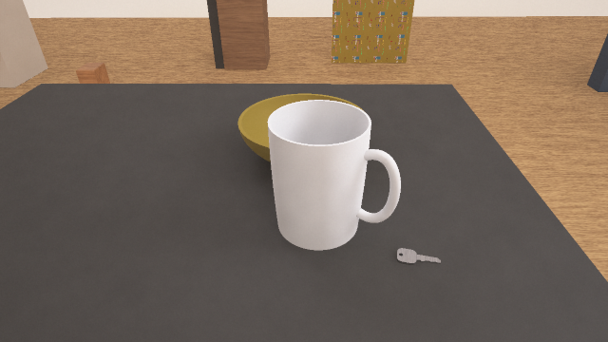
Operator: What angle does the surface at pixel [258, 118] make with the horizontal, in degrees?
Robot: 61
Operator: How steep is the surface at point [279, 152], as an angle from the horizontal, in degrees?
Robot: 89
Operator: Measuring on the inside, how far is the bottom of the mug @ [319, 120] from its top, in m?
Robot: 0.119
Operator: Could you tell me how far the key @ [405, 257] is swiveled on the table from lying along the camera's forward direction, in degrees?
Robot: 76
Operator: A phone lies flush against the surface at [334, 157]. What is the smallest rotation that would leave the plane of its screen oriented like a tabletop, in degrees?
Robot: 90
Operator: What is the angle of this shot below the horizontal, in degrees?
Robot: 33
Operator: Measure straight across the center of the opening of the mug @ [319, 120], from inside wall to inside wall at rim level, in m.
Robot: 0.093
